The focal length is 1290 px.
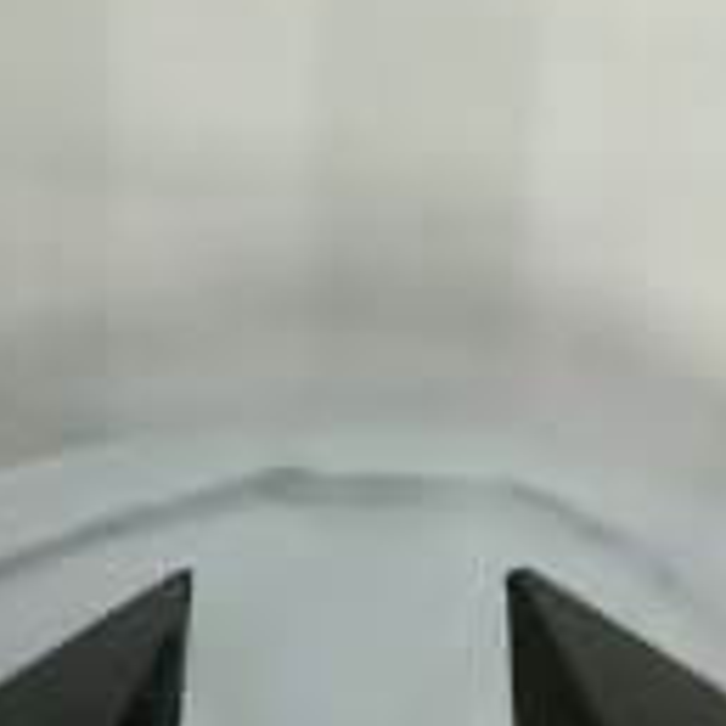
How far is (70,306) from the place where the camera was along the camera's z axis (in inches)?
10.77

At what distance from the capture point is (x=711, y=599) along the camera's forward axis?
0.269m

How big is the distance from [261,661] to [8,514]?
0.065 meters

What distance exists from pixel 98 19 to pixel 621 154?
107 millimetres

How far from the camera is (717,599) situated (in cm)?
26.9

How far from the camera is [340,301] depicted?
0.265m

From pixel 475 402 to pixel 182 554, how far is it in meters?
0.074

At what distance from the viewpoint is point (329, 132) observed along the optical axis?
25.5 centimetres

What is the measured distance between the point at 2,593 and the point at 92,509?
0.031 m

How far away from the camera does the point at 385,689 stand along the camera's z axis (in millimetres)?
286

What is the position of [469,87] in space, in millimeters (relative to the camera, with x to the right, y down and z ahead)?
(21, -53, 249)

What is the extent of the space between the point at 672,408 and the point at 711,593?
0.041m

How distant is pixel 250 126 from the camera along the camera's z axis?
0.843ft

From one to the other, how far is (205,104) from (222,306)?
4.2cm

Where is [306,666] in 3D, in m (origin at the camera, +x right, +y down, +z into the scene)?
(-0.013, 0.068, 0.287)

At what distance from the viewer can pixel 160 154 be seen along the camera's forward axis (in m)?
0.260

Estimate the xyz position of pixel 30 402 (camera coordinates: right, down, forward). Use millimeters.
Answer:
(-72, 9, 279)

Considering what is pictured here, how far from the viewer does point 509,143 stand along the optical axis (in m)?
0.251
